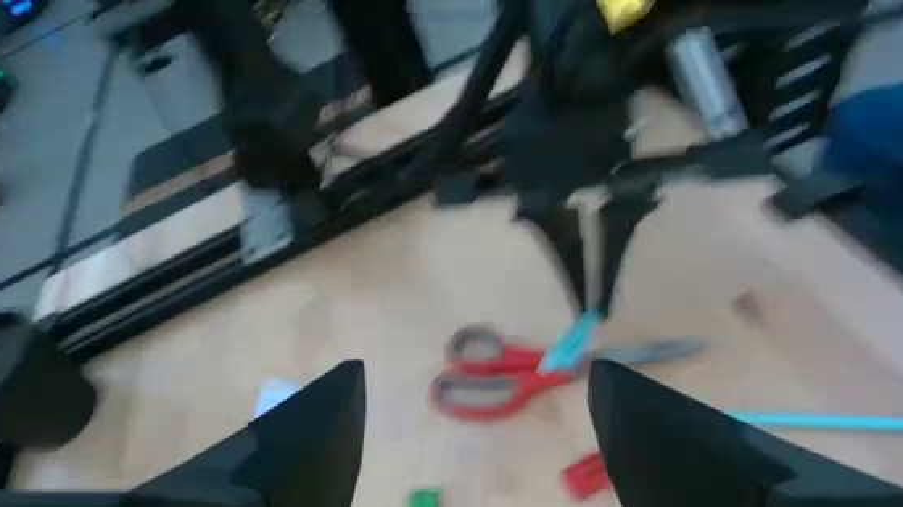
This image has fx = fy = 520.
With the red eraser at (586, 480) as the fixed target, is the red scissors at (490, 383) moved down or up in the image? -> down
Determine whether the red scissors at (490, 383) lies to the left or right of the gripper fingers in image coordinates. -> right
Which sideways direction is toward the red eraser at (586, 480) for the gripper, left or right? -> right
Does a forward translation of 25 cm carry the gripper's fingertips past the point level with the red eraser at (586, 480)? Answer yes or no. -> yes
